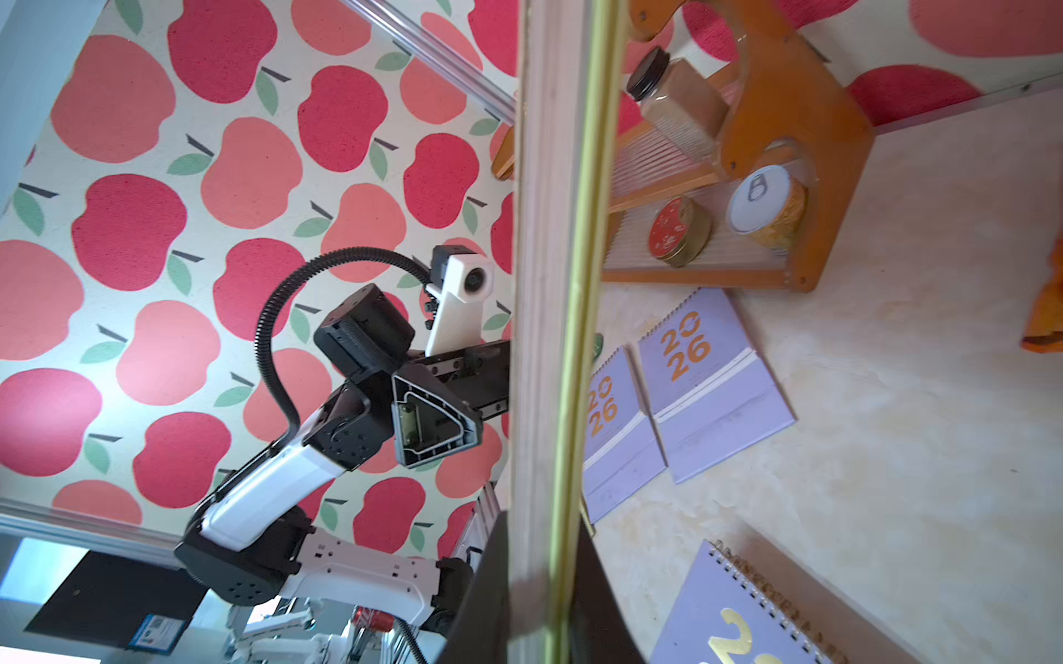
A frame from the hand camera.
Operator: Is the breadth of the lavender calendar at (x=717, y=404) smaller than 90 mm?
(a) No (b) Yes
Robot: (a) No
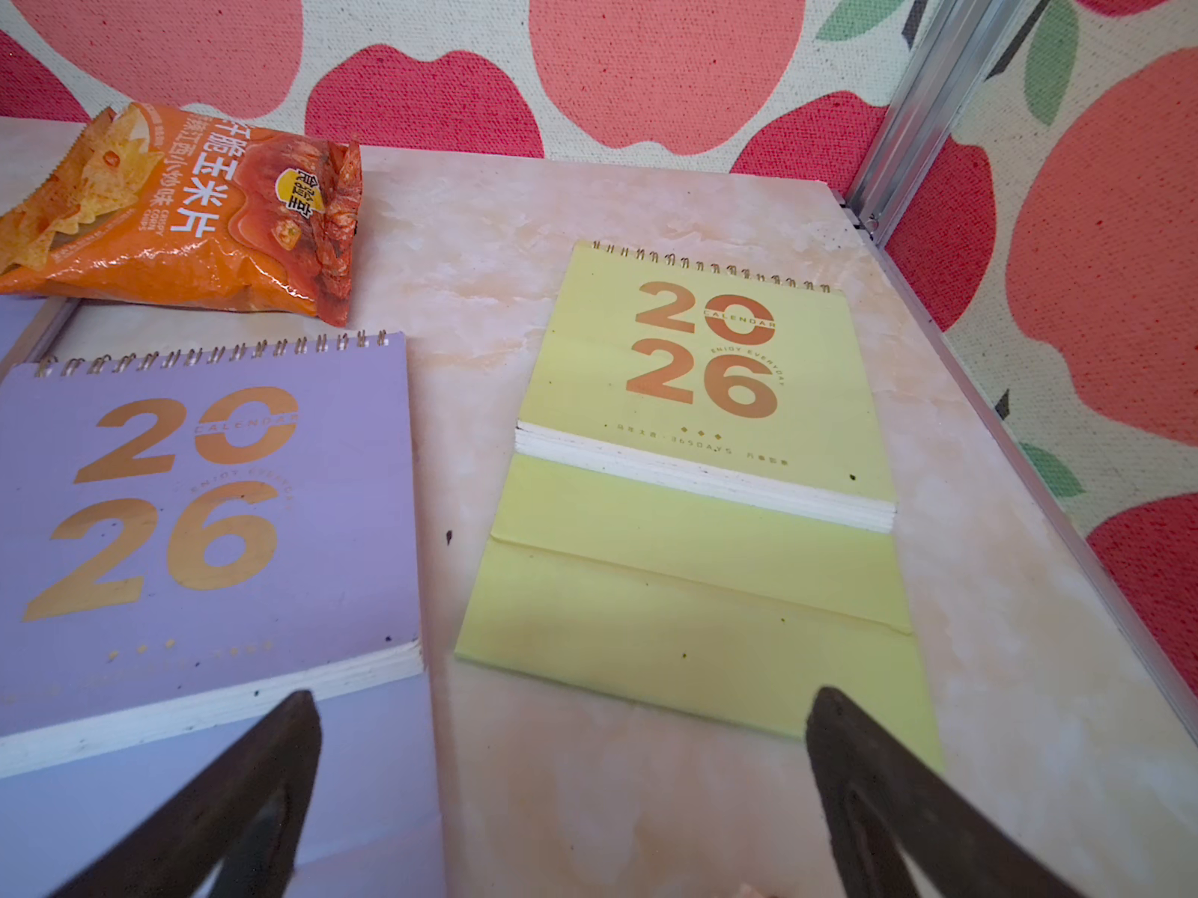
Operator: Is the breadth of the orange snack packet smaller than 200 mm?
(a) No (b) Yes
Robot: (b) Yes
